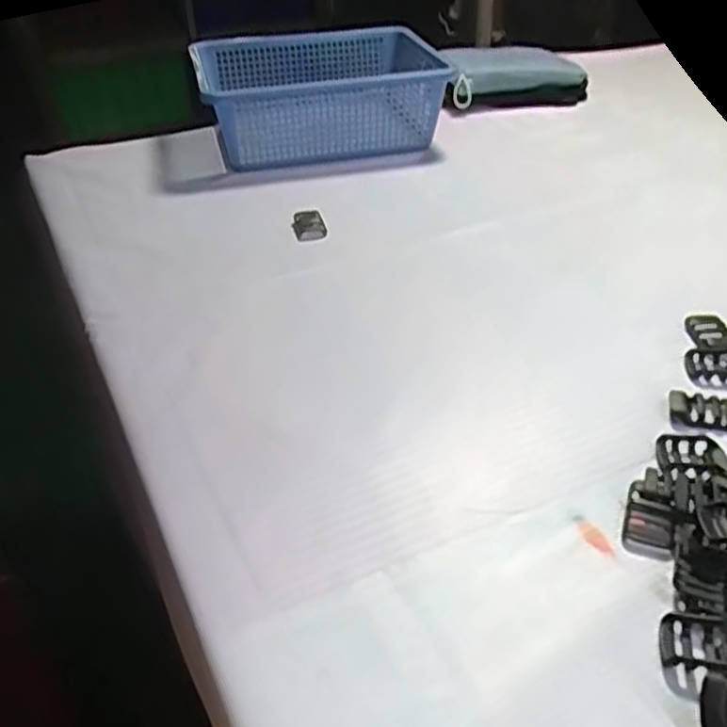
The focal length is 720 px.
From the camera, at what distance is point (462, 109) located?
0.927m

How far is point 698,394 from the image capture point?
1.488ft

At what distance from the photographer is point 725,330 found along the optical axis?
0.512m

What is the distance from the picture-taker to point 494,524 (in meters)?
0.381

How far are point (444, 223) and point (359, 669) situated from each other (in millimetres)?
462

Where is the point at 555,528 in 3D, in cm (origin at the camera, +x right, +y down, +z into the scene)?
(10.0, 8.6, 37.5)

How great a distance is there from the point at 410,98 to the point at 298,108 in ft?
0.417

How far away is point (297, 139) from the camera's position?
0.783 meters

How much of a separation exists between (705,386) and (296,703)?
0.325 meters

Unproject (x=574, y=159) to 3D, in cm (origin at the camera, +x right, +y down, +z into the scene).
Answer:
(23.7, -22.8, 80.8)

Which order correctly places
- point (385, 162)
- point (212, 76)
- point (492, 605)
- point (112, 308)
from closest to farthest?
point (492, 605)
point (112, 308)
point (385, 162)
point (212, 76)

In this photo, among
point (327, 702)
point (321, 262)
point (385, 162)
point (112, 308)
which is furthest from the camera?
point (385, 162)

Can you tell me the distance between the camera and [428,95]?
2.626ft

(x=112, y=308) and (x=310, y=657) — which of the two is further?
(x=112, y=308)

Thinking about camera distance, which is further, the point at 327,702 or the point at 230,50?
the point at 230,50

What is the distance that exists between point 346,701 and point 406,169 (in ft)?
2.026

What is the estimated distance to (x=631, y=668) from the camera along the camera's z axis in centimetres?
31.4

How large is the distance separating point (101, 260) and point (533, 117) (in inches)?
22.92

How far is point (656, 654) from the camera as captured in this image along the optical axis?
1.041 feet

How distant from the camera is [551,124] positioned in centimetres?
90.4

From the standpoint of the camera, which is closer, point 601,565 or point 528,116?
point 601,565

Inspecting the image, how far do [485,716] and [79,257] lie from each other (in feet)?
1.760

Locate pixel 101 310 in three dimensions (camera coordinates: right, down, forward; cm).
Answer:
(-19.8, -4.0, 54.5)
